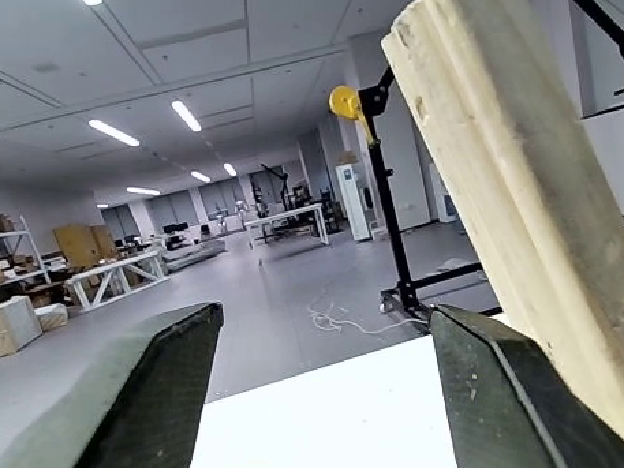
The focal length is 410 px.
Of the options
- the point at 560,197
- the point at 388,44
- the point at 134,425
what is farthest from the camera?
the point at 388,44

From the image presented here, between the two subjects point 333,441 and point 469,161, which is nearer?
point 469,161

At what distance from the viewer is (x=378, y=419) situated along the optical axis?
1.079ft

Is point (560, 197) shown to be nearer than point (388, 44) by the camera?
Yes

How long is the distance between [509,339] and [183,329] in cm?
5.9

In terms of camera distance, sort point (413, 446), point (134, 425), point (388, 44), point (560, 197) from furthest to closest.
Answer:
point (413, 446) → point (388, 44) → point (560, 197) → point (134, 425)

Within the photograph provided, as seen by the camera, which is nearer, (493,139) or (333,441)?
(493,139)

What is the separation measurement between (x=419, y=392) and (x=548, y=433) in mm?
330

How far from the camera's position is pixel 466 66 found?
9.6 centimetres

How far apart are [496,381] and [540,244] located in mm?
46

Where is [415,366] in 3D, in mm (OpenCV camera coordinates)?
(105, 134, 401)

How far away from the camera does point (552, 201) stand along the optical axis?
91 mm

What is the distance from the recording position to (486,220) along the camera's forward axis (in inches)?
4.36

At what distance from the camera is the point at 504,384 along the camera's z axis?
6.0 cm

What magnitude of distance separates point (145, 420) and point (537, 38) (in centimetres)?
10.9

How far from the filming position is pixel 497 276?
11.7cm

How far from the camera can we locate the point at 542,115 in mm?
93

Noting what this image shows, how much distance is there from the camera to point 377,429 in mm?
317

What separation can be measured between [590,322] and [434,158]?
60mm

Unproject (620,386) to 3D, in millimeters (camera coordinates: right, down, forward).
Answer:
(73, 36, 91)

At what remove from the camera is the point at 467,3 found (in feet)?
0.309

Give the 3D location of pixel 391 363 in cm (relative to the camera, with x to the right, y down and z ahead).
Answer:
(8.4, 13.7, 42.1)

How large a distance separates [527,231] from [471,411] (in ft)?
0.155
